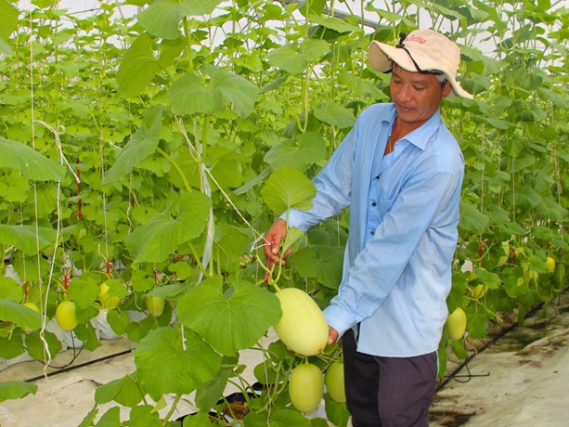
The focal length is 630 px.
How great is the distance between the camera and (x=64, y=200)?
10.9ft

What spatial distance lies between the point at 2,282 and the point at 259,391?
1.28 m

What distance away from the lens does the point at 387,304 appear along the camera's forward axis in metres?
1.86

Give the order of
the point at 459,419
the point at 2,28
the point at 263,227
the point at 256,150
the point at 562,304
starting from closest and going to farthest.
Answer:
the point at 2,28 → the point at 263,227 → the point at 459,419 → the point at 256,150 → the point at 562,304

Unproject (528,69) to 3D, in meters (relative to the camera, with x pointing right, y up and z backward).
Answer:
(1.49, 0.88, -3.86)

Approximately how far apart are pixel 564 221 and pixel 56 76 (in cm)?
370

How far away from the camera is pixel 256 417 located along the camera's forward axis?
7.25ft

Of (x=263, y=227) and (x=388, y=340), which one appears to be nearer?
(x=388, y=340)

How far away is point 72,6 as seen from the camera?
680 centimetres

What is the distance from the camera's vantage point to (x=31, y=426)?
10.0ft

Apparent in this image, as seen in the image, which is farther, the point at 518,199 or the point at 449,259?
the point at 518,199

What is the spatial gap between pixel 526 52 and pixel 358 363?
2.38 m

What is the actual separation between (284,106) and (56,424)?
3906mm

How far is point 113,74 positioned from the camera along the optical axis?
13.3ft

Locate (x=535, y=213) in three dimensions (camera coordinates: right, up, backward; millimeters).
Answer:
(1804, -3, -4556)

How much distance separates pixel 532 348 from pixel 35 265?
307 centimetres

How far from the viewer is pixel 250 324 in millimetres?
1511

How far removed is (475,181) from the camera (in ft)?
11.3

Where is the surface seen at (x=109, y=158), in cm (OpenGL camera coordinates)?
(-103, 33, -373)

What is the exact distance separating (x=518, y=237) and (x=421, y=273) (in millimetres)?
2797

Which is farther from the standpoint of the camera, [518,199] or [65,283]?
[518,199]

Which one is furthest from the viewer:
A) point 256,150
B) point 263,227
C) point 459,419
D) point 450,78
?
point 256,150

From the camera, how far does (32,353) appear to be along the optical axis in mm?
3056
